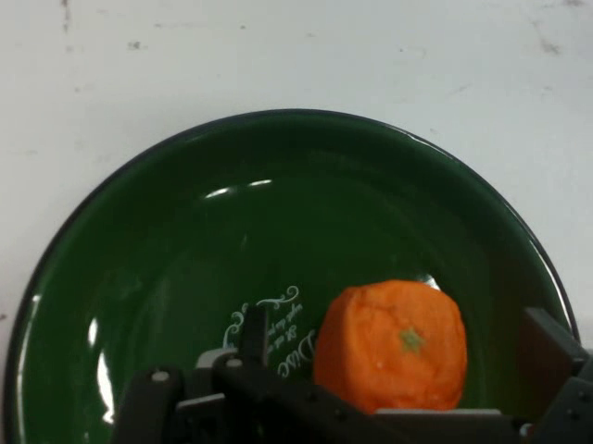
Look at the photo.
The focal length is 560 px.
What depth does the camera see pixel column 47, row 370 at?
~0.211 m.

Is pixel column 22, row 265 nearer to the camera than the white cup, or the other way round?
No white cup in view.

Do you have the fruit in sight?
Yes.

